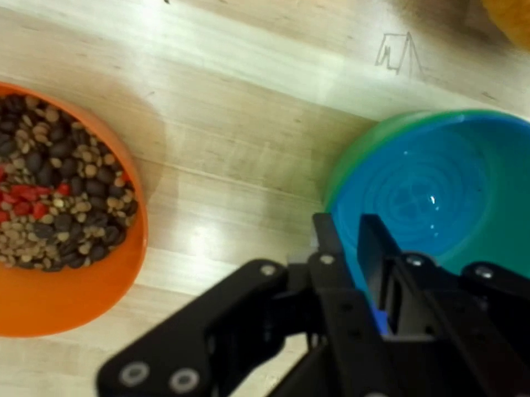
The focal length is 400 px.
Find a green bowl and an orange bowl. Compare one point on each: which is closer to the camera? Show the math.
Green bowl: at (463, 182), depth ≈ 22.9 cm
Orange bowl: at (33, 304), depth ≈ 20.4 cm
Compare the depths: 20.4 < 22.9
Answer: orange bowl
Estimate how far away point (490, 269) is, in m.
0.120
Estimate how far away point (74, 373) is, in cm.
26.3
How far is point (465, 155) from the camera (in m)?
0.221
